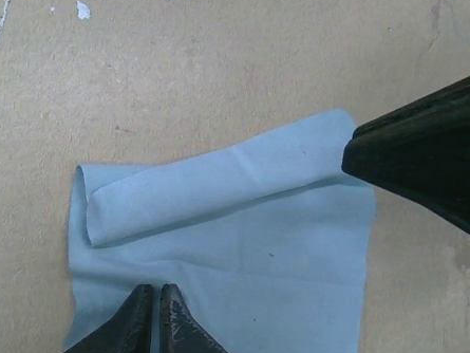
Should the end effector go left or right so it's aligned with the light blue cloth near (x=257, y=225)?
right

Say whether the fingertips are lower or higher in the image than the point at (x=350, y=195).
lower

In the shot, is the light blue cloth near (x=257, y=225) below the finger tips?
no

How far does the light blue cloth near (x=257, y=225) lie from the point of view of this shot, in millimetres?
171

